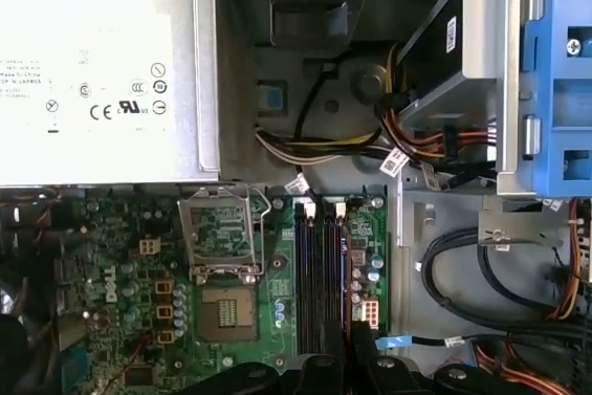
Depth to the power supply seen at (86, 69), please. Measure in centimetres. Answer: 15.0 centimetres
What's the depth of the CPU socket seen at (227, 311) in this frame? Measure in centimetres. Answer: 30.4 centimetres
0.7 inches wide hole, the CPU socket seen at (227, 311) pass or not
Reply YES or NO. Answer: NO
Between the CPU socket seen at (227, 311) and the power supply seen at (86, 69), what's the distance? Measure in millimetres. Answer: 197 millimetres
